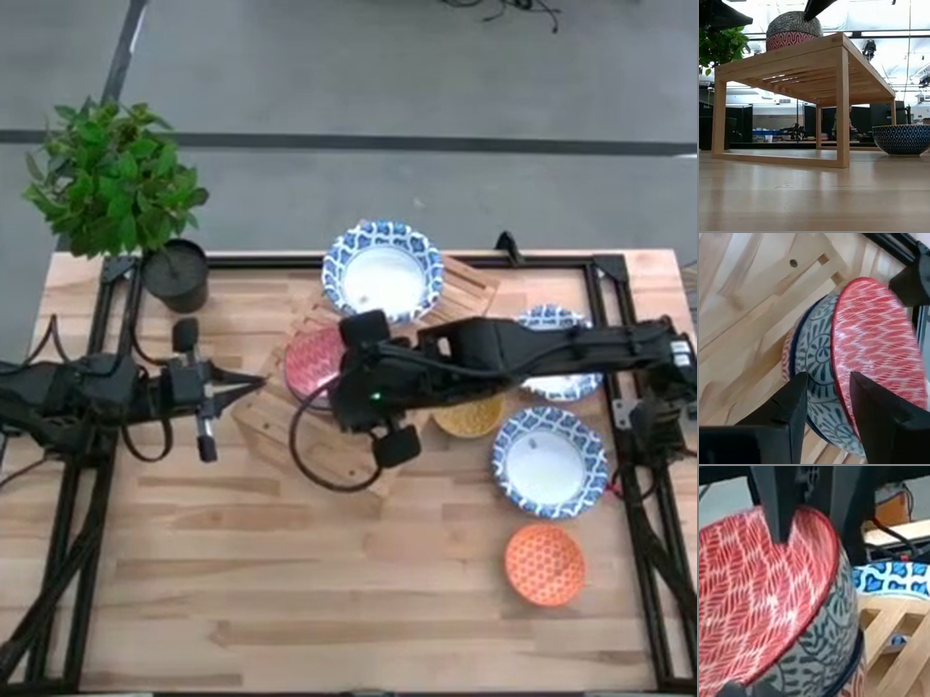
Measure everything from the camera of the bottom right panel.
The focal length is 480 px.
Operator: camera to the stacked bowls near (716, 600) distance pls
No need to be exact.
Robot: From where the picture was taken, the stacked bowls near (716, 600) is about 22 centimeters away.
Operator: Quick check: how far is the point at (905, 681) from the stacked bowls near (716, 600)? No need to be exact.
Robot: The real-world distance between the point at (905, 681) and the stacked bowls near (716, 600) is approximately 11 centimeters.
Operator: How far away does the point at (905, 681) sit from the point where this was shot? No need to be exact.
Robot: The point at (905, 681) lies at roughly 26 centimeters from the camera.
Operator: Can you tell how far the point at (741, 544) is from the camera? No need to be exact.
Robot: In this image, the depth of the point at (741, 544) is roughly 22 centimeters.
